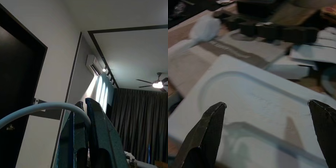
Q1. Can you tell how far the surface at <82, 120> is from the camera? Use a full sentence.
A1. The surface at <82, 120> sits 79 millimetres from the camera.

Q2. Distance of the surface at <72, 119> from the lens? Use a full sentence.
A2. The range from the camera to the surface at <72, 119> is 77 millimetres.

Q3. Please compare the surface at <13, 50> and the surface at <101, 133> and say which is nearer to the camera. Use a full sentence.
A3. Of the surface at <13, 50> and the surface at <101, 133>, the one in front from the camera's view is the surface at <101, 133>.

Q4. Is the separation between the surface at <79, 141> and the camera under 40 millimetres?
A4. No

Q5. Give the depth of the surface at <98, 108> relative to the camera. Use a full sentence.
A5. The surface at <98, 108> sits 89 millimetres from the camera.

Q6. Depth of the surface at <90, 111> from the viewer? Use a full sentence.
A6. Measured from the camera, the surface at <90, 111> is 85 millimetres away.

